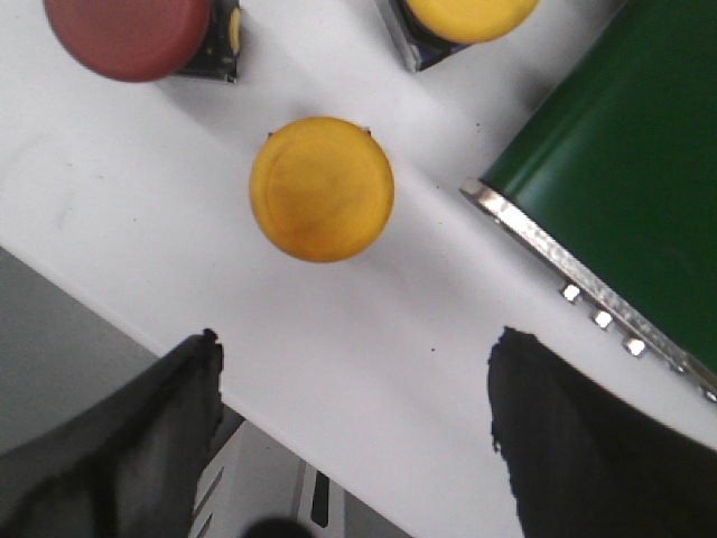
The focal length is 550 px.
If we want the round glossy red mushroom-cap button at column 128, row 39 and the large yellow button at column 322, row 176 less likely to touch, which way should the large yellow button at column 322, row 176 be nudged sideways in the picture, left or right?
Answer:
right
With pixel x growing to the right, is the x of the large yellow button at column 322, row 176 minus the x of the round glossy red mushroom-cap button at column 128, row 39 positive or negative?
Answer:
positive
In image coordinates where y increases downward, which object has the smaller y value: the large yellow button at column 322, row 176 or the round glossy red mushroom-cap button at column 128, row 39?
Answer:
the round glossy red mushroom-cap button
